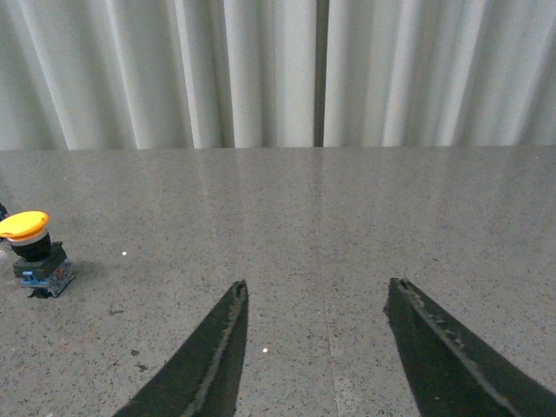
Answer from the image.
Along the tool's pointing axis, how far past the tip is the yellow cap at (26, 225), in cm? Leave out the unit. 17.4
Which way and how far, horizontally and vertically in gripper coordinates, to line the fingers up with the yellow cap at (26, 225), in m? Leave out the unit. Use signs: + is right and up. (-0.226, -0.088)
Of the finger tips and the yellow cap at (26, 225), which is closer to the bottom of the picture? the finger tips
